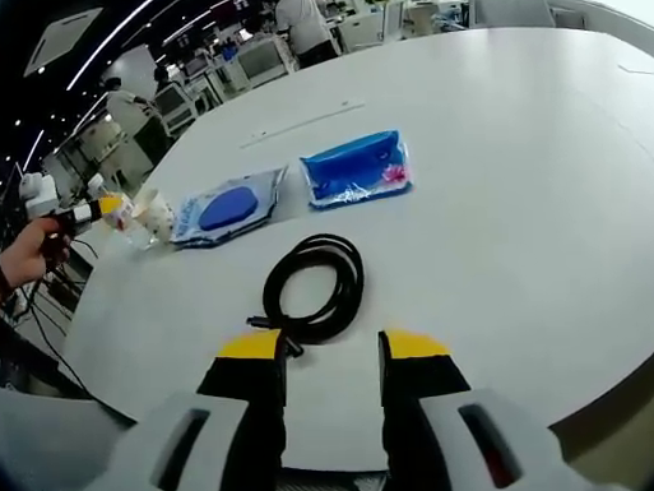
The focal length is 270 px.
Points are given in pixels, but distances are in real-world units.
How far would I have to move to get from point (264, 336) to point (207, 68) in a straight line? roughly 389.0 cm
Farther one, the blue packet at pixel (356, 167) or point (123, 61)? point (123, 61)
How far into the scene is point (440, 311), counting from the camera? roughly 20.2 cm
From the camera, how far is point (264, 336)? roughly 10.2 cm
